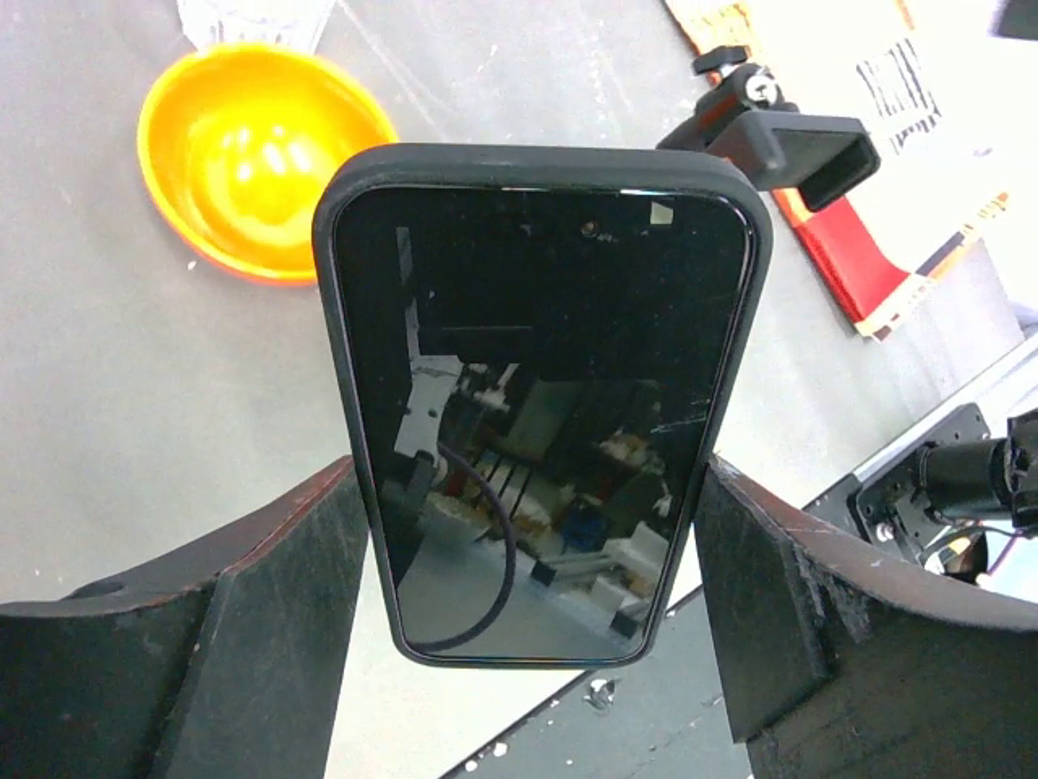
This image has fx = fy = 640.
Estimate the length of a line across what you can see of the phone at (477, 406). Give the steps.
True size ≈ 7.4 cm
Endpoints: (345, 403), (722, 412)
Size in the image = √((722 − 345)² + (412 − 403)²) = 377 px
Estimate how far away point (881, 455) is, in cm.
50.9
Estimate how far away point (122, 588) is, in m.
0.074
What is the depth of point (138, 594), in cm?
7.0
